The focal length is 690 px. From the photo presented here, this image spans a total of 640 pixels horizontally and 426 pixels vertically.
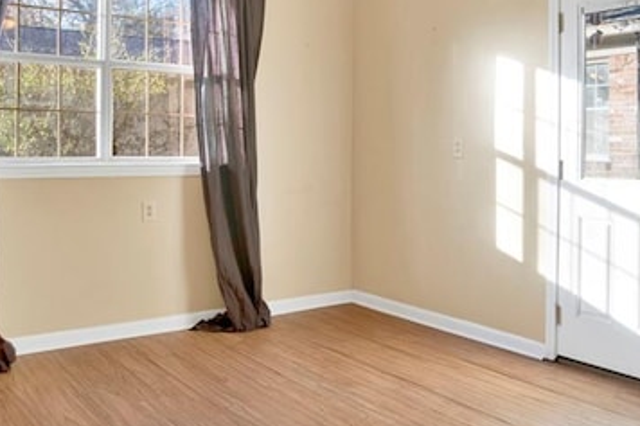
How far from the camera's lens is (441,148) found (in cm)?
455

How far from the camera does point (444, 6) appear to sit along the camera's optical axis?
14.5 feet

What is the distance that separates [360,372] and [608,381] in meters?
1.28

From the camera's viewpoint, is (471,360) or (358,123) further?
(358,123)

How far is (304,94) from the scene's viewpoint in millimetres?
5029

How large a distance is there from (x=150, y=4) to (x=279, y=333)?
227 centimetres

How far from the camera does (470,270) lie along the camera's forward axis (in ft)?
14.3

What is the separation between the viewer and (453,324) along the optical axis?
14.8ft

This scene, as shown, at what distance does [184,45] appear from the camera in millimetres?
4547

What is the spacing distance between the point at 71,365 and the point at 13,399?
1.71ft

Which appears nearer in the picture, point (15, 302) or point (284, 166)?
point (15, 302)

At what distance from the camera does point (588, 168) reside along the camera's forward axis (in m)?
3.58

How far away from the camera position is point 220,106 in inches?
177

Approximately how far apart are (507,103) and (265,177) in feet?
5.88

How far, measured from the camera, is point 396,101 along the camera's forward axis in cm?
489

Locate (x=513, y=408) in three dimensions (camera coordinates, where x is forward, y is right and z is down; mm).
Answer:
(3176, 890, 894)

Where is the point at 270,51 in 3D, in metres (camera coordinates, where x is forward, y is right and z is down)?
(4.83, -0.35, -1.15)

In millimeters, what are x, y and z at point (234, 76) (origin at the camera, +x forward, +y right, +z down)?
(4536, -560, -907)

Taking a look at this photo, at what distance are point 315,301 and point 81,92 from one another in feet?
7.22

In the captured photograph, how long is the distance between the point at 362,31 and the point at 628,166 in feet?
8.02

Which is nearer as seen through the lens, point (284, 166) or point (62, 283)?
point (62, 283)
